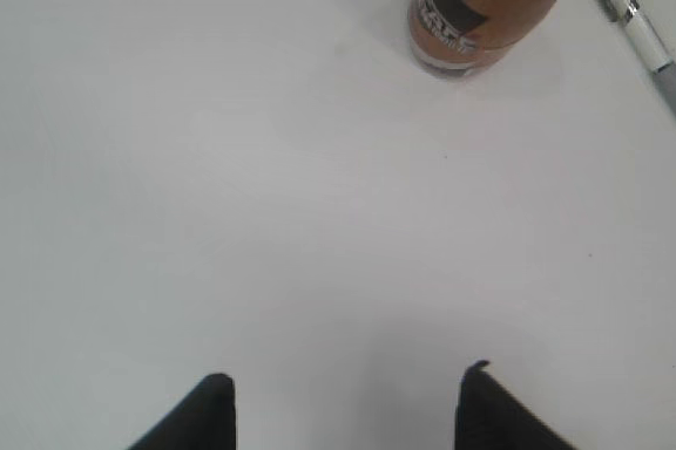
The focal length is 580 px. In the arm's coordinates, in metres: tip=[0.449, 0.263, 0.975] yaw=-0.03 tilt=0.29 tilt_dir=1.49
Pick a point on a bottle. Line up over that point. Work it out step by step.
Bottle: pixel (458, 35)
Where the gripper would land: (335, 289)
Offset right in the picture ≈ 0.053 m
Offset up in the picture ≈ 0.124 m
Picture right, in the arm's axes = (cos(yaw), sin(yaw)) = (cos(-0.03), sin(-0.03)) = (1.000, -0.030)
Picture up, in the arm's axes = (-sin(yaw), cos(yaw)) = (0.030, 1.000)
Move = offset right × picture right + offset up × picture up = 0.053 × (1.000, -0.030) + 0.124 × (0.030, 1.000) = (0.057, 0.122) m
Target = tip + move = (0.449, 0.263) + (0.057, 0.122) = (0.506, 0.385) m
Length of the move = √(0.057² + 0.122²) = 0.135 m
Lined up to begin with (within 0.02 m)? 0.135 ≥ 0.02, so no
